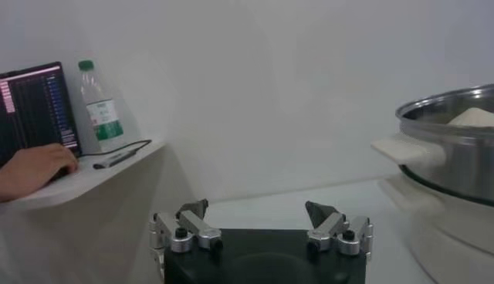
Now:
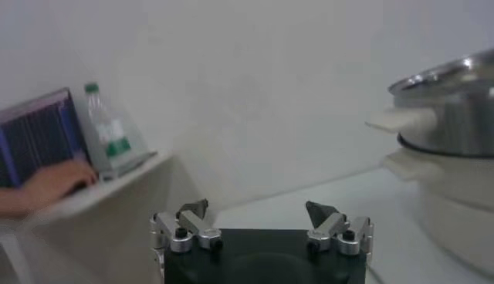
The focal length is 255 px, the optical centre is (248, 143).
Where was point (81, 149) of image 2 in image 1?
[70, 128]
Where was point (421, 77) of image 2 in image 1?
[428, 102]
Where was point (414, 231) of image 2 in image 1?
[400, 252]
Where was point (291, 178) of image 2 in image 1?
[283, 180]
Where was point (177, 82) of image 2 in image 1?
[178, 70]
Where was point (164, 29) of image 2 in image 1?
[168, 13]
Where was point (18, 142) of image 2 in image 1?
[2, 114]
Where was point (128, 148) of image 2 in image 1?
[120, 133]
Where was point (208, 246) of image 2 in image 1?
on the gripper
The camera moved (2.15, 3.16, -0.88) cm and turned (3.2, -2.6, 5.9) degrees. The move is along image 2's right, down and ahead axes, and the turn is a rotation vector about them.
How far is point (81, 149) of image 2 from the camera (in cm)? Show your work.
In image 1: (70, 128)
Lens distortion: small
Without the rotation = (70, 128) rotated by (-3.2, 2.6, -5.9) degrees = (87, 160)
Parallax in y = 160 - 149 = 11 px
Pixels from centre = 160 - 143 = 17 px
Depth = (focal length * move down - pixels from centre * move ahead) / parallax = (255 * 3.16 - 17 * (-0.88)) / 11 = (805.8 - (-14.96)) / 11 = 820.76 / 11 = 74.6 cm
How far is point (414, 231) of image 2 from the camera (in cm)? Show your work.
In image 1: (400, 252)
Lens distortion: small
Without the rotation = (400, 252) rotated by (-3.2, 2.6, -5.9) degrees = (432, 255)
Parallax in y = 255 - 231 = 24 px
Pixels from centre = 255 - 143 = 112 px
Depth = (focal length * move down - pixels from centre * move ahead) / parallax = (255 * 3.16 - 112 * (-0.88)) / 24 = (805.8 - (-98.56)) / 24 = 904.36 / 24 = 37.7 cm
